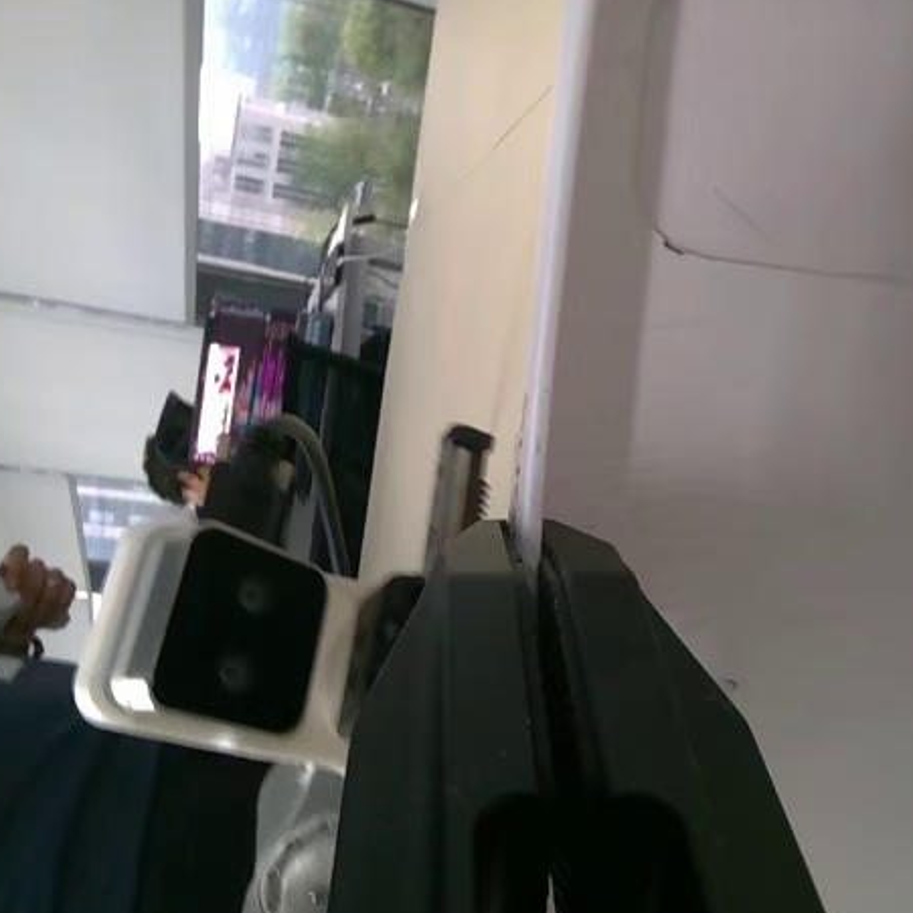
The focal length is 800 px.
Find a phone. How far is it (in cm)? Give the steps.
Pixel: (221, 646)
Edge pixels: (100, 616), (349, 661)
Size in pixels = sqrt((349 - 100)^2 + (661 - 616)^2) = 253 px
Actual size: about 5.8 cm
Depth = focal length * actual size / size in pixels = 800 * 5.8 / 253 = 18.3 cm
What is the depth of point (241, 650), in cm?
17.7
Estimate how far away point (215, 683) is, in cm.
17.1
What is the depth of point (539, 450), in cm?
9.2
